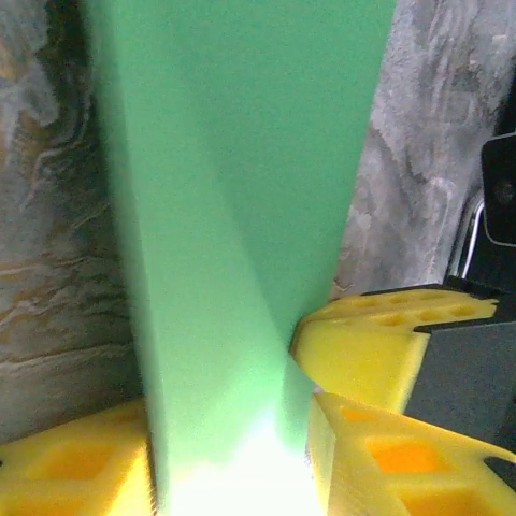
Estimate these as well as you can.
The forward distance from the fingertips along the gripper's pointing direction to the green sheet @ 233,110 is 2.7 cm.
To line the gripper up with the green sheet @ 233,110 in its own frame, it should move 0.2 cm left and 6.1 cm up.
